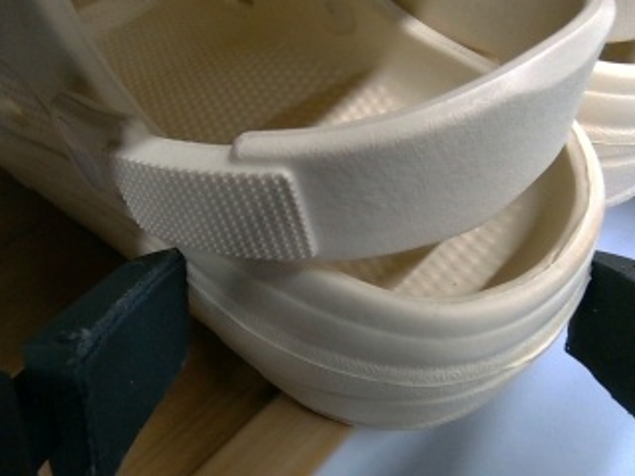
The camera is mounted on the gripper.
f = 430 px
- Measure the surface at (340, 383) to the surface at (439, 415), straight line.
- Somewhere around 2.2cm.
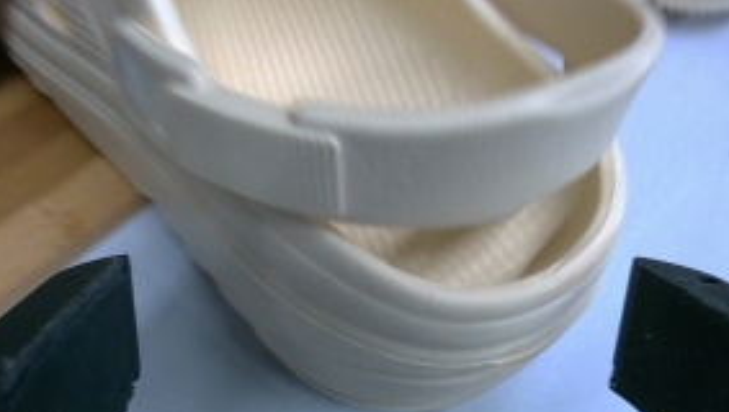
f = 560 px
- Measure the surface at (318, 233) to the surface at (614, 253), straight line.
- Somewhere around 11.8cm.
